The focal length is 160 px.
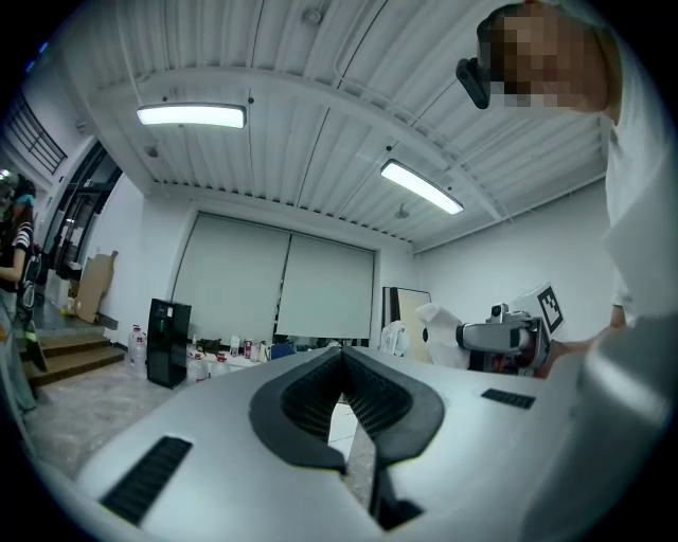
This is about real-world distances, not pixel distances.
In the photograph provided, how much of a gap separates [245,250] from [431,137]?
10.101 ft

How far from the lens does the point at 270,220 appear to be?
8.609ft

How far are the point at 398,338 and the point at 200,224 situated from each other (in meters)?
3.838

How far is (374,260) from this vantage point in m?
3.483

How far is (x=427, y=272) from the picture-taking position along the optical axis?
3.360 m

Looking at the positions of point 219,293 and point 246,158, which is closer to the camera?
point 246,158

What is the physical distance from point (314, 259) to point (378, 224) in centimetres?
145.1

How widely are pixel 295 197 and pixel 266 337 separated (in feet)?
7.806

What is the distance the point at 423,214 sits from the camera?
2519 mm

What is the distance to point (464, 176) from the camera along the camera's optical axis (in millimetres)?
1411

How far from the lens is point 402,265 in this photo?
11.439 feet

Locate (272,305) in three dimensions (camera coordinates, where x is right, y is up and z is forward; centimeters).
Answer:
(-113.7, -60.0, 254.0)

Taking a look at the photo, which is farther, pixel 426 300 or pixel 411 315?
pixel 426 300

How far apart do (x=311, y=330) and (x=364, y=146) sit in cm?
281.8

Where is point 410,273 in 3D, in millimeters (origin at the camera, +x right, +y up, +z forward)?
(1623, -87, 3524)

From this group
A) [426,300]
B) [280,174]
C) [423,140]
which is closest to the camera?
[423,140]

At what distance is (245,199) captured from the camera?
241.3 centimetres

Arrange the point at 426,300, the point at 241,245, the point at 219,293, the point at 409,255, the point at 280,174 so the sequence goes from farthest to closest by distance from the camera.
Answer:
1. the point at 409,255
2. the point at 426,300
3. the point at 241,245
4. the point at 219,293
5. the point at 280,174

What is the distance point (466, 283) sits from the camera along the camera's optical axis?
2497mm

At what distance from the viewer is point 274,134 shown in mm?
1368

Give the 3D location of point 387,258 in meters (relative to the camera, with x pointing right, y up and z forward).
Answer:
(1.010, 0.240, 3.364)

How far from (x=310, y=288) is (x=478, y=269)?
9.995ft

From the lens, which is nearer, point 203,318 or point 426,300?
point 203,318
